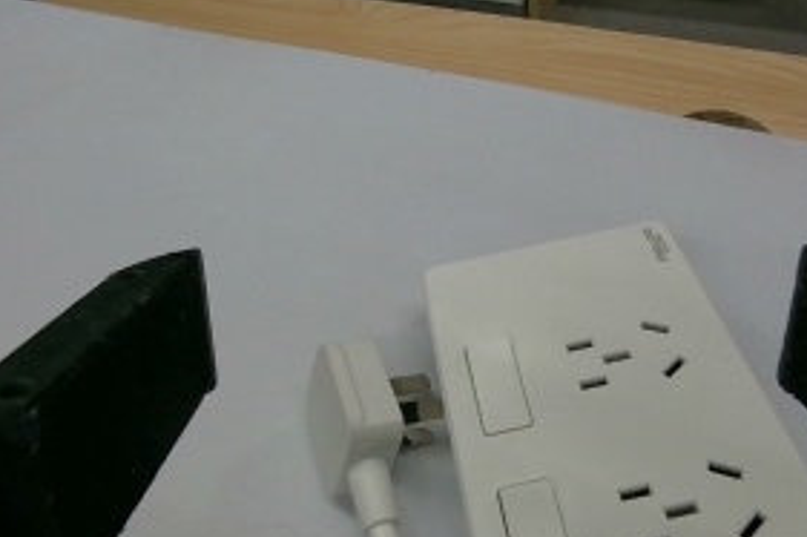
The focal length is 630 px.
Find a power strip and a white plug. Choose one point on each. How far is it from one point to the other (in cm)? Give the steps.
Power strip: pixel (633, 472), depth ≈ 15.7 cm
White plug: pixel (369, 406), depth ≈ 17.0 cm
Difference in the image plane ≈ 6.9 cm
Depth difference = 17.0 - 15.7 = 1.3 cm
Straight-line distance = √(difference in the image plane² + depth difference²) = √(6.9² + 1.3²) = 7.0 cm
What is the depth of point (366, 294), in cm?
23.9
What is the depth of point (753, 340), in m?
0.205
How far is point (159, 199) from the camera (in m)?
0.293
